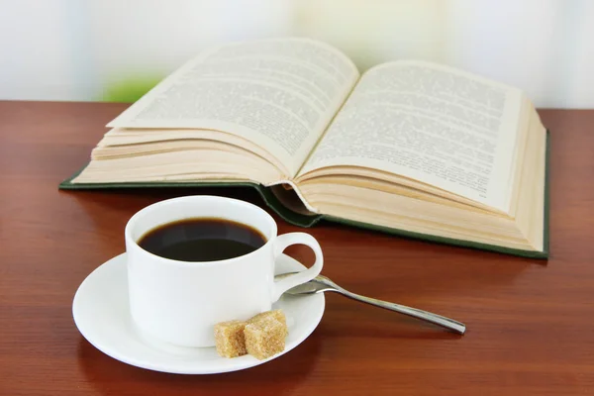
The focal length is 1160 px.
Operator: Kindly provide the distance between the book page located at (252, 94) and the green book cover located at (313, 221).
Robot: It's about 5.0 inches.
Operator: Kindly provide the distance between the metal spoon located at (405, 310) and the white coffee cup located at (206, 283).
Robot: It's about 4.7 inches.
Operator: Kindly provide the distance between the white saucer located at (149, 354) and the open book located at (342, 142).
Robot: It's about 9.6 inches.
Operator: Kindly provide the distance between pixel (463, 232) and pixel (570, 228).
Robot: It's about 3.0 inches.
Operator: Kindly provide the distance between pixel (221, 92) and pixel (375, 16).
Robot: It's about 10.0 inches.
Operator: Which one is more in the foreground, the green book cover or the metal spoon?
Robot: The metal spoon is the nearer one.
Operator: The book page located at (252, 94) vs the white saucer, which is nearer the lens?
Robot: Pretty sure it's the white saucer.
